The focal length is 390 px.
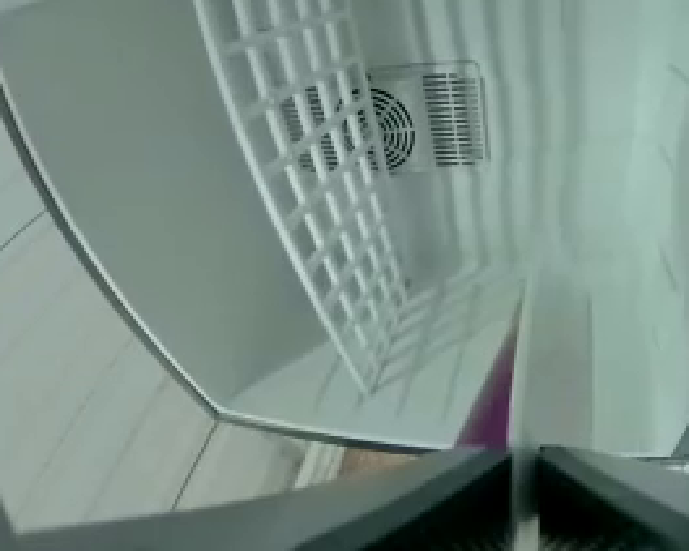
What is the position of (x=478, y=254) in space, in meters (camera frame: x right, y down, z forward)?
(0.146, -0.023, 0.424)

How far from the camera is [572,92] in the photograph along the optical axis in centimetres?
27.0

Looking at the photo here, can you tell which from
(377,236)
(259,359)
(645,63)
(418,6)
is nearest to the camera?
(645,63)

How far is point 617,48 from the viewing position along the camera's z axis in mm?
229

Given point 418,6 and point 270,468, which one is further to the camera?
point 270,468

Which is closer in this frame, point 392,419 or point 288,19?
point 288,19

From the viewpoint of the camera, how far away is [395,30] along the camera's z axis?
30.9 cm

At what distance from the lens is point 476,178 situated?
1.200ft

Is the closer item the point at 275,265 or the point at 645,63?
the point at 645,63

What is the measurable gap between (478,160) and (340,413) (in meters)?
0.268

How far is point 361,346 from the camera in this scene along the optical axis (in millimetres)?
356

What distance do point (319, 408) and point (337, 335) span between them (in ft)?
0.326

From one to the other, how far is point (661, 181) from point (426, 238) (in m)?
0.258

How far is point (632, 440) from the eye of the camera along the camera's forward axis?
0.231m

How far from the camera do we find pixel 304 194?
27.7 cm

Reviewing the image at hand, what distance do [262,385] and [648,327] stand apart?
375mm

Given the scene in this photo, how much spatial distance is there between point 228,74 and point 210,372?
11.16 inches

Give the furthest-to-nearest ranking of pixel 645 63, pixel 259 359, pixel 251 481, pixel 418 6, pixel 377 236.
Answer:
pixel 251 481
pixel 259 359
pixel 377 236
pixel 418 6
pixel 645 63

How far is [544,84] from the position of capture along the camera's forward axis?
11.00 inches

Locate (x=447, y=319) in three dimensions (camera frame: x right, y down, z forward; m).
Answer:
(0.103, 0.047, 0.401)

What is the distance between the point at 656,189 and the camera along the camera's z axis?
241mm

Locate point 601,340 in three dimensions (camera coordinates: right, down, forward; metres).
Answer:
(0.222, 0.063, 0.297)

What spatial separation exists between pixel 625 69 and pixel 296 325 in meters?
0.411
